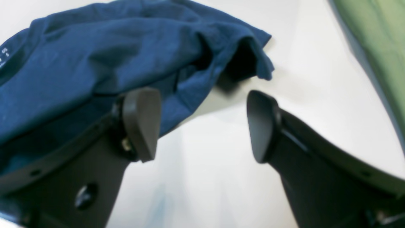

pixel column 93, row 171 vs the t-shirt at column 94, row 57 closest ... Pixel column 93, row 171
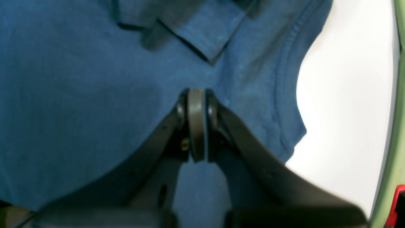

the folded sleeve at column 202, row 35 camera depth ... 16.5 cm
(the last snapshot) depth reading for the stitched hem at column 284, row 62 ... 17.6 cm
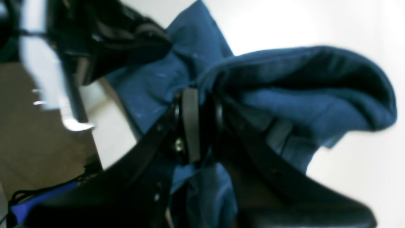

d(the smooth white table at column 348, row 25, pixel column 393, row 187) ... 22.7 cm
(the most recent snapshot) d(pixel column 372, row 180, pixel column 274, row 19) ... 25.0 cm
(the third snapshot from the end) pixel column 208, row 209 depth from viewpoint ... 18.2 cm
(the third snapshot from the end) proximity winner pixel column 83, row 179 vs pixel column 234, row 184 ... Pixel column 83, row 179
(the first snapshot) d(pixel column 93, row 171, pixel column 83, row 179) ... 0.5 cm
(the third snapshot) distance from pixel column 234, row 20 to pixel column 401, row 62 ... 23.0 cm
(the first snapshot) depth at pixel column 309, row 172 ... 6.3 cm
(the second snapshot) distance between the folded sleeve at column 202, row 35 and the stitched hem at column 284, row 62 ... 8.7 cm
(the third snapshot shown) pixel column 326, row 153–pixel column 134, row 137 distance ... 24.7 cm
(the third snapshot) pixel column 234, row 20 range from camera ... 21.1 cm
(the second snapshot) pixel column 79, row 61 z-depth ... 15.4 cm
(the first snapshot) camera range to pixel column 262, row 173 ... 18.7 cm
